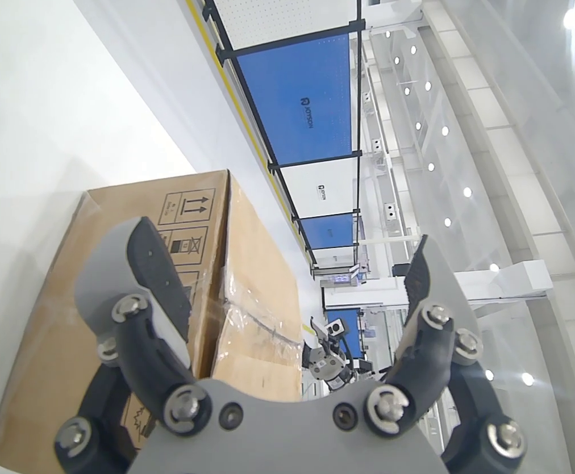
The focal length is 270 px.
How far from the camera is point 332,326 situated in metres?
0.650

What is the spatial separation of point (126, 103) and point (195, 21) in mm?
1914

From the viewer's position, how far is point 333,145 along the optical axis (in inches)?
118.69

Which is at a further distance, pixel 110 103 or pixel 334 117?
pixel 334 117

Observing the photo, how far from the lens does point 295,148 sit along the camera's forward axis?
10.039 feet

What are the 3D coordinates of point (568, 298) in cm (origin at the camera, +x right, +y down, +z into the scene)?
(573.4, 127.7, 516.6)

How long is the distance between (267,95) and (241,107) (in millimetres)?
269

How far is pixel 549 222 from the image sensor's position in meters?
5.622

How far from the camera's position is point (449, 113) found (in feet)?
24.727

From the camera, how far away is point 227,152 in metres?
2.153

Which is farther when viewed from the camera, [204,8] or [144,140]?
[204,8]

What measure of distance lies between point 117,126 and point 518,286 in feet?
24.880

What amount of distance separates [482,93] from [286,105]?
697.5cm

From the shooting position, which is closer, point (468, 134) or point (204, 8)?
point (204, 8)

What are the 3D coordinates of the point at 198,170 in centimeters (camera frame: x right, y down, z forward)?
(-56.1, -42.5, 169.4)

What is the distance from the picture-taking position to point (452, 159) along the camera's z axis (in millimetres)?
7621

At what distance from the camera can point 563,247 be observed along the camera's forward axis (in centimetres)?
546.6

